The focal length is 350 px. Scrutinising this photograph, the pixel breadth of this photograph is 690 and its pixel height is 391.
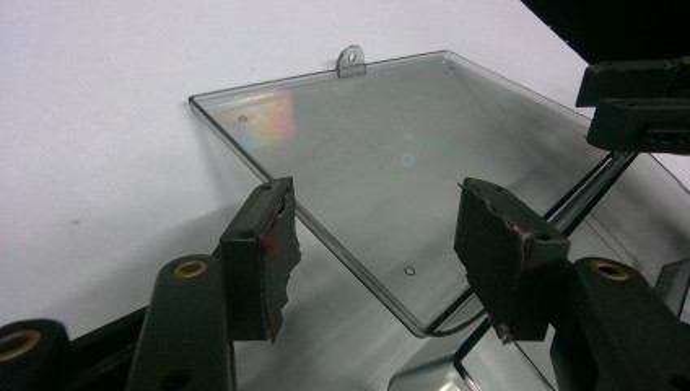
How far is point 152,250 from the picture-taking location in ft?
0.363

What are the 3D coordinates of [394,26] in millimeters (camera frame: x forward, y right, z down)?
(250, 35, -120)

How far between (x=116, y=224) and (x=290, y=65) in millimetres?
115

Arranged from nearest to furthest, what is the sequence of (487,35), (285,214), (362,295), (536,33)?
(285,214) < (362,295) < (487,35) < (536,33)

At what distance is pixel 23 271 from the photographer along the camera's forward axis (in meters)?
0.095

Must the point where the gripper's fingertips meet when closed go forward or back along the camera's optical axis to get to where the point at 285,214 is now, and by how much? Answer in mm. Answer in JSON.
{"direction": "back", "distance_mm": 33}

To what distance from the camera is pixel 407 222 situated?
0.511 feet

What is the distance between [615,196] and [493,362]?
17.7 centimetres

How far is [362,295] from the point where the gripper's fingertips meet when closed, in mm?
33

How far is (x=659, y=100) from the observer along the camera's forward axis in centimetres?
15.6

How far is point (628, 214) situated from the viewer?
0.232 m

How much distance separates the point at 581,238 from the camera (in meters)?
0.196

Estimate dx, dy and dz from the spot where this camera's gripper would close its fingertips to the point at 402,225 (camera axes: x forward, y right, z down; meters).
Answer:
(0.040, 0.015, 0.005)

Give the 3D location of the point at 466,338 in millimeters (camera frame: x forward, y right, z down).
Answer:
(75, 26, 30)

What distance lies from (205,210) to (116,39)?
0.091 m

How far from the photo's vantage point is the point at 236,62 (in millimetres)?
170

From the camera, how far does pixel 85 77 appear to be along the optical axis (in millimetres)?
135

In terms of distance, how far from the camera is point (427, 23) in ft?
0.893

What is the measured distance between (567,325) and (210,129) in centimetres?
13.4

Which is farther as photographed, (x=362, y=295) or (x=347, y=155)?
(x=347, y=155)

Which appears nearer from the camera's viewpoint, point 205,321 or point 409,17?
point 205,321

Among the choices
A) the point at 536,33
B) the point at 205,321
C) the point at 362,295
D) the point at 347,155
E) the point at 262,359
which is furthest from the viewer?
the point at 536,33

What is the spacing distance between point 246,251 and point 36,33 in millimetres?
146

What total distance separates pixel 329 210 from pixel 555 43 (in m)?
0.354

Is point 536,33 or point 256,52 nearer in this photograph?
point 256,52

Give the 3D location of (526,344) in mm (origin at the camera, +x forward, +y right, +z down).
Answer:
(140, 72, 59)

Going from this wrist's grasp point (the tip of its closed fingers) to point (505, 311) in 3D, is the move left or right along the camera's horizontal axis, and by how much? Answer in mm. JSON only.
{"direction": "right", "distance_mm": 24}
